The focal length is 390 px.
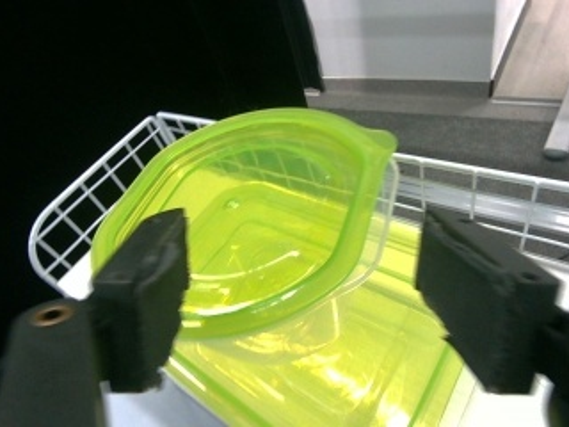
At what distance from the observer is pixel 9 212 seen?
3.363 ft

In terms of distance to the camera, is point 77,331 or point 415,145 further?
point 415,145

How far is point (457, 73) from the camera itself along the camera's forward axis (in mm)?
1647

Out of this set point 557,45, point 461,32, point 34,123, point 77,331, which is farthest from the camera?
point 557,45

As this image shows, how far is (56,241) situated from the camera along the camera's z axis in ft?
3.649

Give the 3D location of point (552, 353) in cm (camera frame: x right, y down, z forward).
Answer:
(4.8, 2.5, 7.2)

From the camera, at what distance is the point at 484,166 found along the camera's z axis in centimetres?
139.7

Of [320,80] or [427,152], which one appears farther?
[320,80]

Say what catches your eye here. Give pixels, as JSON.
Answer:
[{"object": "bowl", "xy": [249, 214]}, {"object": "tub", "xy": [338, 365]}]

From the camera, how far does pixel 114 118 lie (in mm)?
1161

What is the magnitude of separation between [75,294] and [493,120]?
1642 millimetres

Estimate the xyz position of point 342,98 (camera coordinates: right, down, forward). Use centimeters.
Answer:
(28.2, -56.2, 190.5)

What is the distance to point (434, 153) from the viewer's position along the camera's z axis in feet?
4.925

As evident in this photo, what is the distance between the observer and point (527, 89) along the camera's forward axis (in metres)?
1.590

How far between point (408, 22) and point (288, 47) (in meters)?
0.661

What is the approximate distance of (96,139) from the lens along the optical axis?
1.144 m

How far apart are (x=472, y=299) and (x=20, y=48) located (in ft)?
3.871

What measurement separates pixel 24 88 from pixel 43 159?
194 mm
